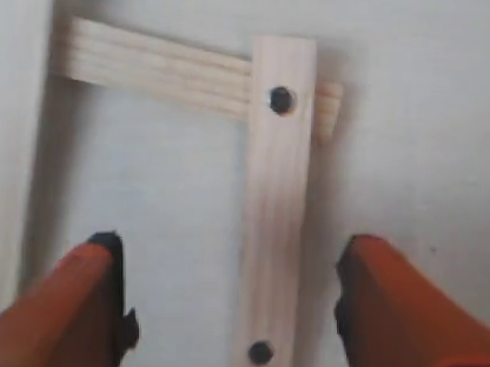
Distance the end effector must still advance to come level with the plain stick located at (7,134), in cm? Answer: 5.5 cm forward.
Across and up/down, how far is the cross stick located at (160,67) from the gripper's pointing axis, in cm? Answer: Move 2.2 cm left and 2.7 cm up.
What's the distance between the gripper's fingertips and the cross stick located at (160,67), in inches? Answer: I estimate 2.9 in.
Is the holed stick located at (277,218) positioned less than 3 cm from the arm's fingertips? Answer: nope
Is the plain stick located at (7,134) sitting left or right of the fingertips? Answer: Looks like left.
